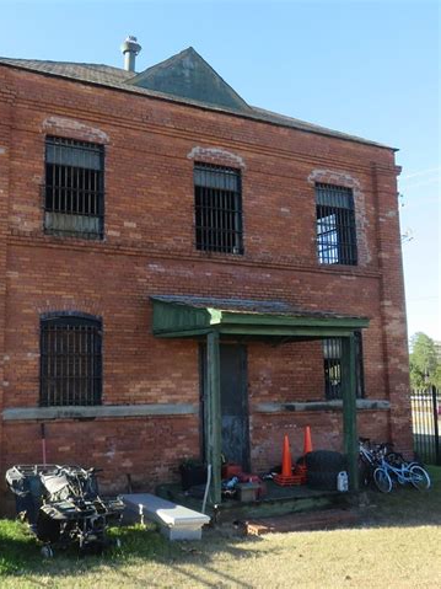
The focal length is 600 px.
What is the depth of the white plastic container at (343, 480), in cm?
1018.8
